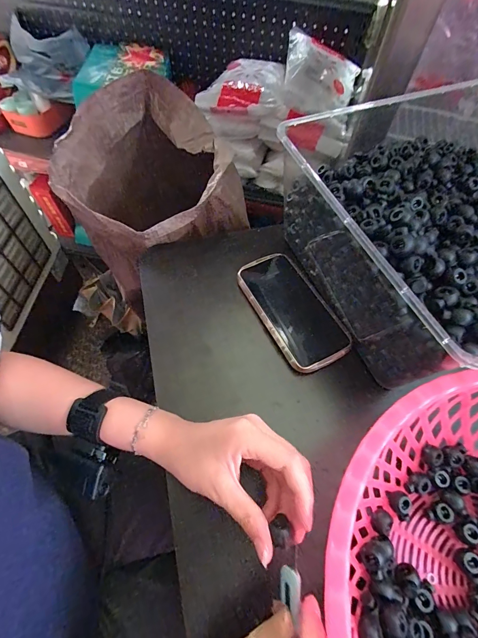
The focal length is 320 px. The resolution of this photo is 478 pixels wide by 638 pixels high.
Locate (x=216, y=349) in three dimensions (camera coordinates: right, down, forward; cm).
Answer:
(-2.6, 3.5, 36.6)

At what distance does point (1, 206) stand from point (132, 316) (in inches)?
17.73

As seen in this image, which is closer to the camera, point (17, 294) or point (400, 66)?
point (400, 66)

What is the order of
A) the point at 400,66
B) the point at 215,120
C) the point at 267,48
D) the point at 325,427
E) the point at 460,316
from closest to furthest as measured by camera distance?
the point at 460,316 → the point at 325,427 → the point at 400,66 → the point at 215,120 → the point at 267,48

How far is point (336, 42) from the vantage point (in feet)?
2.630

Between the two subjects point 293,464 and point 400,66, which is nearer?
point 293,464

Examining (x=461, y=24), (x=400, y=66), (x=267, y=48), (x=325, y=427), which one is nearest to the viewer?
(x=325, y=427)

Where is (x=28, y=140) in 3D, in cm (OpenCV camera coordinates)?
(-66.6, -56.5, 100.5)

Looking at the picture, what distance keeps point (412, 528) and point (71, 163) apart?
2.112 feet

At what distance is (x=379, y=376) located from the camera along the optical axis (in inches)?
13.08

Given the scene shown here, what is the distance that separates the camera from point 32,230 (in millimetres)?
846

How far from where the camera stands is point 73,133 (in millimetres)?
523

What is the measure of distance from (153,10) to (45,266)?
710 millimetres

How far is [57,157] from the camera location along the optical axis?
0.475 meters

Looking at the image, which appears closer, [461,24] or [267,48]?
[461,24]

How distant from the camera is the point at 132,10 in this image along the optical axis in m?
0.811

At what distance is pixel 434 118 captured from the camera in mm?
662

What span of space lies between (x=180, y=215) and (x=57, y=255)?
699 mm

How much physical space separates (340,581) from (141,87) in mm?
767

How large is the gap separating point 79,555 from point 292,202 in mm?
455

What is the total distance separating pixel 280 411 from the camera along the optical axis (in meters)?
0.333

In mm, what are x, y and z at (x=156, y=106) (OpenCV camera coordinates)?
(-164, -423, 631)

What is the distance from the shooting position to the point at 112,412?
0.294 meters
